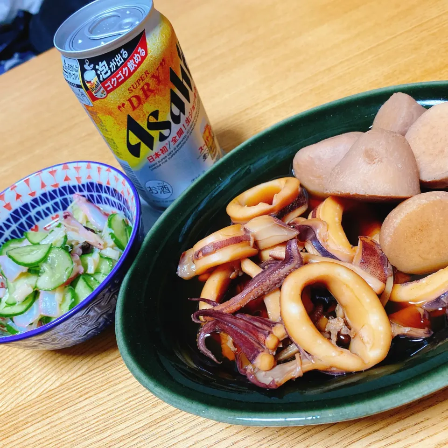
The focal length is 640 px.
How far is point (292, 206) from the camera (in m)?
0.376
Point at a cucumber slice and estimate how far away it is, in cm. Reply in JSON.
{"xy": [55, 269], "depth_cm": 38.5}
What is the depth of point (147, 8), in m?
0.372
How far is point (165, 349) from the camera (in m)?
0.345
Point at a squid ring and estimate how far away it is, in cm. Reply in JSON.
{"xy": [354, 312], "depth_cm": 31.4}
